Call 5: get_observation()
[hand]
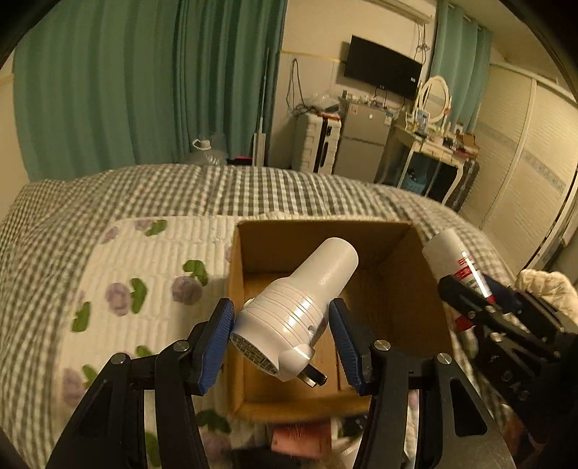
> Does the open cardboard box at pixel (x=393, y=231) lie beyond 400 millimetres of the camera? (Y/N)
N.
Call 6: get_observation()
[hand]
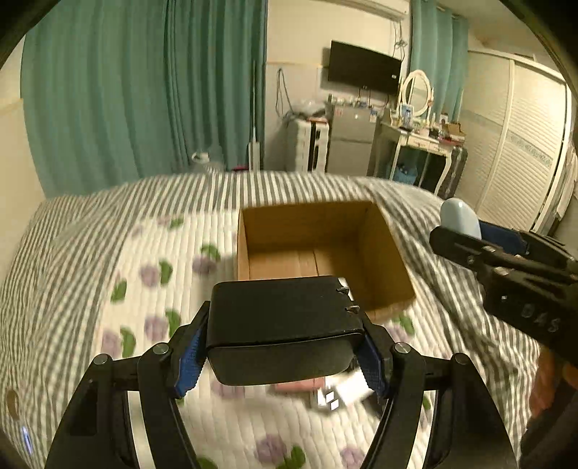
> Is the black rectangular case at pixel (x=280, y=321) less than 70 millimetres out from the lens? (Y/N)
N.
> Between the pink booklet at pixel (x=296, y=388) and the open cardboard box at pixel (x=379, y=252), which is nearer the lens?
It's the pink booklet.
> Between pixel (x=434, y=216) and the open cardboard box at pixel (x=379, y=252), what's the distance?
Around 214 millimetres, point to point.
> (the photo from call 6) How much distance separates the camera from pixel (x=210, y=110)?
It's 1775 millimetres away.
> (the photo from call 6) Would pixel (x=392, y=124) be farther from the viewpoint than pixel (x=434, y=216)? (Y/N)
Y.
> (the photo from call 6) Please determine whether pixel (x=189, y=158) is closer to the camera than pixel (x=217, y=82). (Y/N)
N.
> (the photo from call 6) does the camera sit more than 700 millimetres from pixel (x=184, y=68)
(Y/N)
Y.
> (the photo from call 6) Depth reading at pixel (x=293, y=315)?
89 millimetres from the camera.
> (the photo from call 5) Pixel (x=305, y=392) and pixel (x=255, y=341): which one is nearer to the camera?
That would be pixel (x=255, y=341).
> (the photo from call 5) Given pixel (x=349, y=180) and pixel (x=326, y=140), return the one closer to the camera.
Pixel (x=349, y=180) is closer to the camera.
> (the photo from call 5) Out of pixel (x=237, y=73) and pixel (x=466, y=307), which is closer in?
Pretty sure it's pixel (x=466, y=307).
